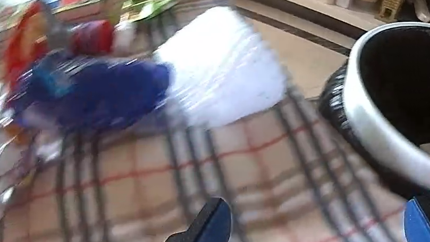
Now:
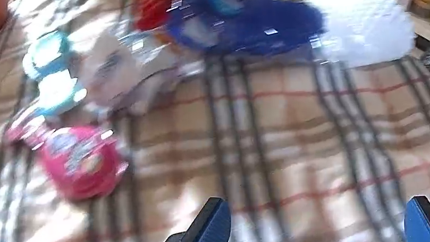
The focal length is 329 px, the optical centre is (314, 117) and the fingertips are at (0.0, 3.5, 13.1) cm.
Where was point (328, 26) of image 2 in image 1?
[174, 86]
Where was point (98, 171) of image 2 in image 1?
out of view
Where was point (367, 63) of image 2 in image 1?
[235, 117]
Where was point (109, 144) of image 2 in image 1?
out of view
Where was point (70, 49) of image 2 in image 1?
out of view
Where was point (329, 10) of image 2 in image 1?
[173, 67]
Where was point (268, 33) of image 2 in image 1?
[105, 109]
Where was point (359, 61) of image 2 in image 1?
[224, 118]
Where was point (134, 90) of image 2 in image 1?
out of view
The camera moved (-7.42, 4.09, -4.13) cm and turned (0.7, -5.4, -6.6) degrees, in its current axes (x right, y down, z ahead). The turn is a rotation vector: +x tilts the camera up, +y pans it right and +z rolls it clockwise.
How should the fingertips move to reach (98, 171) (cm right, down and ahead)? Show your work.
Match in image 1: out of view, so can't triangulate
Depth ≈ 14.4 cm
Right of the camera ≈ -11.4 cm
Down from the camera ≈ 2.8 cm
Offset = (right, down, depth) − fingertips = (-11.4, 2.8, 14.4) − (0.0, 3.5, 13.1) = (-11.4, -0.7, 1.3) cm
Between the fingers? no
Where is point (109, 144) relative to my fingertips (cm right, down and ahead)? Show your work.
Match in image 1: out of view, so can't triangulate
Depth ≈ 15.6 cm
Right of the camera ≈ -11.3 cm
Down from the camera ≈ 1.5 cm
Offset = (right, down, depth) − fingertips = (-11.3, 1.5, 15.6) − (0.0, 3.5, 13.1) = (-11.3, -2.0, 2.5) cm
Between the fingers? no
